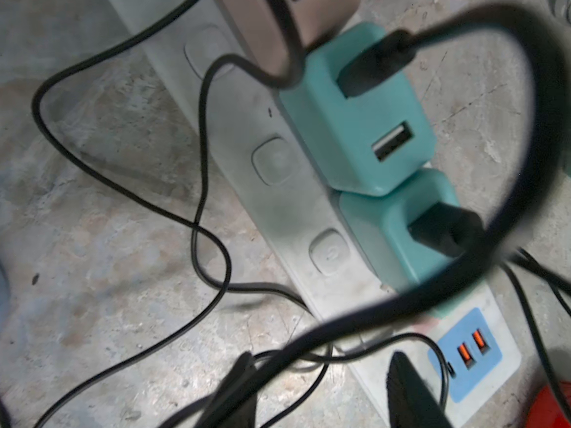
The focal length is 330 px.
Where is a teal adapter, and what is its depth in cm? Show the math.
Position in the image: (358, 116)
Edges: (318, 50), (403, 180)
Span in pixels = sqrt((403 - 318)^2 + (180 - 50)^2) = 155 px
Physical span ≈ 4.0 cm
Depth = focal length * physical span / span in pixels = 330 * 4.0 / 155 = 8.5 cm
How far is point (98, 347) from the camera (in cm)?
14.2
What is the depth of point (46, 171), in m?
0.131
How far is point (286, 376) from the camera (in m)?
0.168
